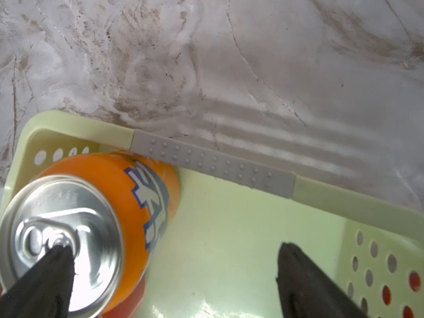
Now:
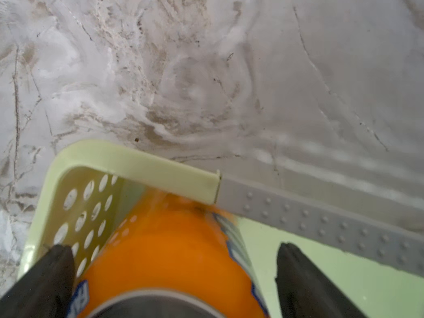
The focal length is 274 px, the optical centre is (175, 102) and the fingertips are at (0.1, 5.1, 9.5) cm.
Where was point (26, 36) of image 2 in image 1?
[22, 48]
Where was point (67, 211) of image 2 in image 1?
[37, 166]
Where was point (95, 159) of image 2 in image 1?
[53, 123]
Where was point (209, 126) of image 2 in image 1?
[162, 112]
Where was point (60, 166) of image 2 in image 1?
[29, 130]
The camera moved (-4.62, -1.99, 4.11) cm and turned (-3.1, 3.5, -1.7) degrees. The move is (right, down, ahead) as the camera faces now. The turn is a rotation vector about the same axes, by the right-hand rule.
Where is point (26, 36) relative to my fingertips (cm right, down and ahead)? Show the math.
In image 1: (22, 48)
Lens distortion: small
Corrected for the turn = (22, 48) rotated by (3.1, -3.5, 1.7) degrees = (-1, 25)
Shift in x = -1 - 26 = -27 px
Pixels from centre = -1 - 175 = -176 px
Depth = (focal length · move right - pixels from centre · move ahead) / shift = (274 · (-4.62) - (-176) · 4.11) / (-27) = (-1265.88 - (-723.36)) / (-27) = -542.52 / (-27) = 20.1 cm
Right of the camera ≈ -10.9 cm
Down from the camera ≈ -4.6 cm
Offset = (right, down, depth) - fingertips = (-10.9, -4.6, 20.1) - (0.1, 5.1, 9.5) = (-11.0, -9.7, 10.6) cm
If I closed now, would that point be between the fingertips? no
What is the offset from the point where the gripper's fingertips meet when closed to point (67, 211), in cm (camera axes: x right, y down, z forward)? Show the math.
In image 1: (37, 166)
Lens distortion: small
Corrected for the turn = (37, 166) rotated by (3.1, -3.5, 1.7) degrees = (15, 148)
Shift in y = 148 - 211 = -63 px
Pixels from centre = 148 - 102 = 46 px
Depth = (focal length · move down - pixels from centre · move ahead) / shift = (274 · (-1.99) - 46 · 4.11) / (-63) = (-545.26 - 189.06) / (-63) = -734.32 / (-63) = 11.7 cm
Right of the camera ≈ -4.6 cm
Down from the camera ≈ 4.3 cm
Offset = (right, down, depth) - fingertips = (-4.6, 4.3, 11.7) - (0.1, 5.1, 9.5) = (-4.7, -0.8, 2.2) cm
If I closed now, would that point be between the fingertips? no
